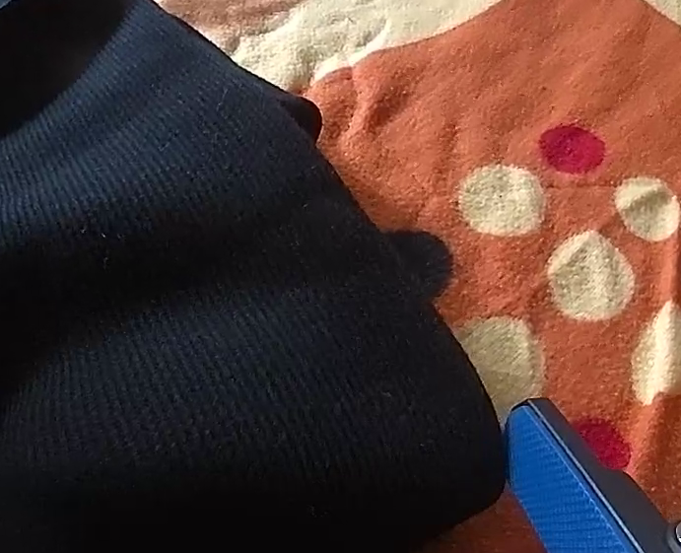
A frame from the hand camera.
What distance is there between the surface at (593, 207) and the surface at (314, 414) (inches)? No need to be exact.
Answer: 6
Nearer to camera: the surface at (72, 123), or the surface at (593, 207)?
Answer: surface at (72, 123)
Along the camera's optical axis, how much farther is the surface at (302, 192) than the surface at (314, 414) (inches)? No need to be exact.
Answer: 1
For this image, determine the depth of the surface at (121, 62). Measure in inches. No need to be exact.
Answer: 6
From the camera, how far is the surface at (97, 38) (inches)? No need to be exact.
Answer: 6
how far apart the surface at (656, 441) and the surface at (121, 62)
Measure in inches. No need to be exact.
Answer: 7
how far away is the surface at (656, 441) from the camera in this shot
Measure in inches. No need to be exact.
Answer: 6
